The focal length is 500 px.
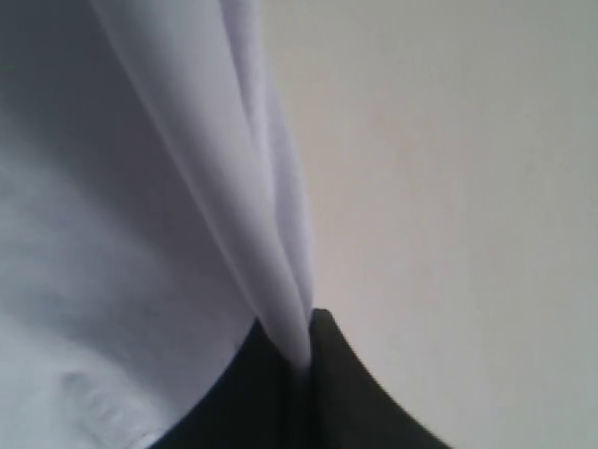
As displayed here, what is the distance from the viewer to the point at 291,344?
0.324ft

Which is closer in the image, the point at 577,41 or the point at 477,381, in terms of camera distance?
the point at 577,41

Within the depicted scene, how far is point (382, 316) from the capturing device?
21.3 centimetres

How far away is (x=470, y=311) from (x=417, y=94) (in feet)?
0.358

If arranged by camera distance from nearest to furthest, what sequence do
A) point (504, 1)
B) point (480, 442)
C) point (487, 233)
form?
point (504, 1)
point (487, 233)
point (480, 442)

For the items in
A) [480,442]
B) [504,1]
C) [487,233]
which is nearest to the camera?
[504,1]

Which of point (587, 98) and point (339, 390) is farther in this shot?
point (587, 98)

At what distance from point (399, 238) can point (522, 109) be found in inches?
3.05

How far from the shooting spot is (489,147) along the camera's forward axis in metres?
0.212

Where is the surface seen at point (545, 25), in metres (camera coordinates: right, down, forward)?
(0.101, -0.081, 0.205)

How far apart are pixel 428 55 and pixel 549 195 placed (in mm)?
103

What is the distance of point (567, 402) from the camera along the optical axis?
305 millimetres

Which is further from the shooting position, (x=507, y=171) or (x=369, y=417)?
(x=507, y=171)

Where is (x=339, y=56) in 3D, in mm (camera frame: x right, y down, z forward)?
(13, -56, 166)

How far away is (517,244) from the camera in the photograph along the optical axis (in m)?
0.240

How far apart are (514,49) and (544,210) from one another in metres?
0.081

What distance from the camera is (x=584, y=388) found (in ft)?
1.015

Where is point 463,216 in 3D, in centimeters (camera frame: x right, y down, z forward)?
(7.1, -0.4, 21.7)

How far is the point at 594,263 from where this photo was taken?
0.275m

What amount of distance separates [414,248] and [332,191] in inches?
1.99

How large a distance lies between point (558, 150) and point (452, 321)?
0.093 metres

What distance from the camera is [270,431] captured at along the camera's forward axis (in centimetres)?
7.1

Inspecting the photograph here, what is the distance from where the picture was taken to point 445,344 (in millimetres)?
237
